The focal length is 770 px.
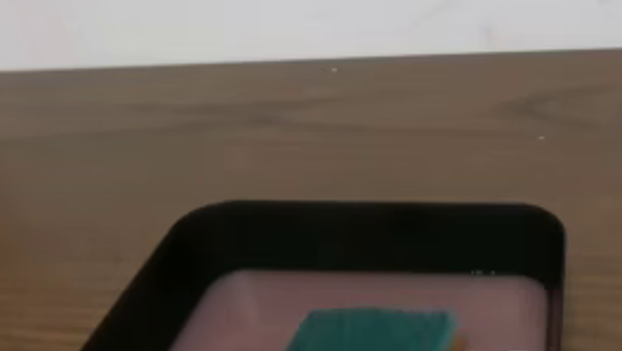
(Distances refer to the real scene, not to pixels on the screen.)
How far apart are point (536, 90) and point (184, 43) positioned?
0.29 m

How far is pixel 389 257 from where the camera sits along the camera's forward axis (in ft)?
1.24

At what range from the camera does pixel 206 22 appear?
633 mm

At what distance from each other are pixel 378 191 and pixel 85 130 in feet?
0.83

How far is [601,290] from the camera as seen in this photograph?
0.35m

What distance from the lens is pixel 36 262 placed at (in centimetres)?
46.0

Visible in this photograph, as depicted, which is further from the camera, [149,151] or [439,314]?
[149,151]

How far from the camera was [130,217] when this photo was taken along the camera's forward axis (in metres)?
0.48

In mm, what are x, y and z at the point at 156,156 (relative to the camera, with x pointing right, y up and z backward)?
(-100, 12, -545)

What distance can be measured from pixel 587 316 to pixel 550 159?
141 millimetres

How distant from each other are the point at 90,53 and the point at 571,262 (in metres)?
0.47

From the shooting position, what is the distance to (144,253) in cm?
44.9

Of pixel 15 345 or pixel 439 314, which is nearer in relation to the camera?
pixel 439 314

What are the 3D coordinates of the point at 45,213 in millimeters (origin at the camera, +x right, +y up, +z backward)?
(-158, -23, -506)

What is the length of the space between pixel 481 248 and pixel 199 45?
14.21 inches

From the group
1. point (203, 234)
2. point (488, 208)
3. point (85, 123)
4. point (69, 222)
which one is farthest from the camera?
point (85, 123)

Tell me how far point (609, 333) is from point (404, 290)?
0.328 ft

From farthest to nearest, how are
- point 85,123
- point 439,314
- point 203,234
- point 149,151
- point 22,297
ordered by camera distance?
1. point 85,123
2. point 149,151
3. point 22,297
4. point 203,234
5. point 439,314

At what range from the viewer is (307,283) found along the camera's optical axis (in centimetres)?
39.0

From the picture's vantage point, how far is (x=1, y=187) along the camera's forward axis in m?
0.55

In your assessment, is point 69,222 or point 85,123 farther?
point 85,123

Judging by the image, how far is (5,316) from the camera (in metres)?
0.42

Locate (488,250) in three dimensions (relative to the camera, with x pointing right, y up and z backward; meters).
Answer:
(0.086, -0.036, -0.360)
